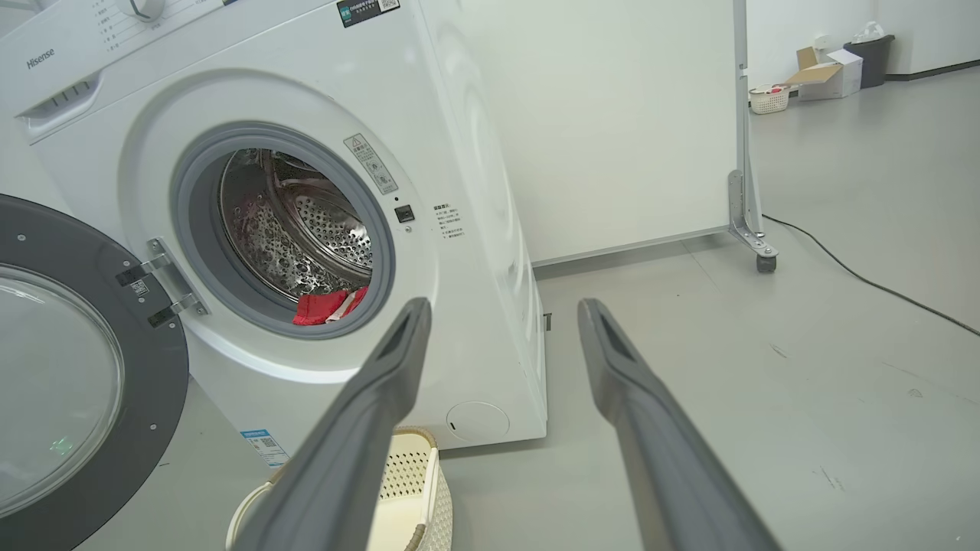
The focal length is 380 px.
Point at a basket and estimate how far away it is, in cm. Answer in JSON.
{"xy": [396, 529], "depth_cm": 55.9}
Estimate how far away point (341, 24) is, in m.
0.37
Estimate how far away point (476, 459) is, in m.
0.64
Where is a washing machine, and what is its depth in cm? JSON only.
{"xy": [260, 136], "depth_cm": 43.1}
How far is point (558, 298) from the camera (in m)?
1.02
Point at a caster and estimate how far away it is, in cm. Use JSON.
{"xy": [763, 262], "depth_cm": 85.6}
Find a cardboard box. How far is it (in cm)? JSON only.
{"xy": [828, 81], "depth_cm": 203.9}
